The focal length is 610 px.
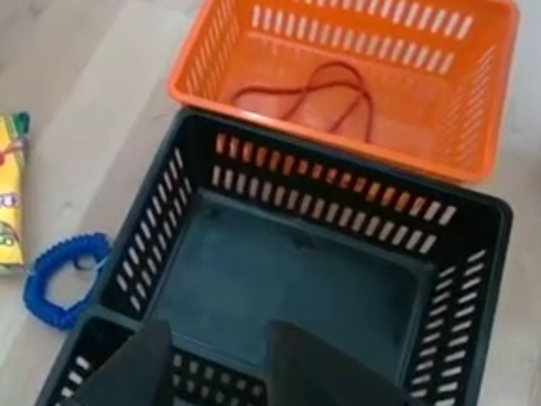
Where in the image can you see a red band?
(307, 89)

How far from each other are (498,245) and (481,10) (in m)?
0.14

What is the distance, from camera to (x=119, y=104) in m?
0.35

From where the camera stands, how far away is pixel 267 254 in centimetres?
31.9

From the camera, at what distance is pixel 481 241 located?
29.0 centimetres

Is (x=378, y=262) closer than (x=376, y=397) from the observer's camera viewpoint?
No

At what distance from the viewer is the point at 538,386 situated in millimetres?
306

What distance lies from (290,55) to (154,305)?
0.579 feet

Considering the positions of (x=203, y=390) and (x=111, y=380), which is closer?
(x=111, y=380)

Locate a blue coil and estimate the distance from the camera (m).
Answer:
(62,277), 0.300 m

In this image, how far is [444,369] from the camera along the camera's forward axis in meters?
0.27

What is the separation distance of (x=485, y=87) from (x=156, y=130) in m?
0.17

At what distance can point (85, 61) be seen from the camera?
0.37 meters

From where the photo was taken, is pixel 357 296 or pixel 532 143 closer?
pixel 357 296

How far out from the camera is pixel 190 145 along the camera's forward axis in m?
0.30

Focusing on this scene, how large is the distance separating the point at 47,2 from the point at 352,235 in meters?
0.25

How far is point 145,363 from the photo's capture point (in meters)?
0.08

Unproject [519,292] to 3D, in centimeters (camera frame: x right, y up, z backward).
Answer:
(12.2, -4.5, -32.7)

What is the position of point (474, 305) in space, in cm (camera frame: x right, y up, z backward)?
(8.3, -4.3, -27.2)
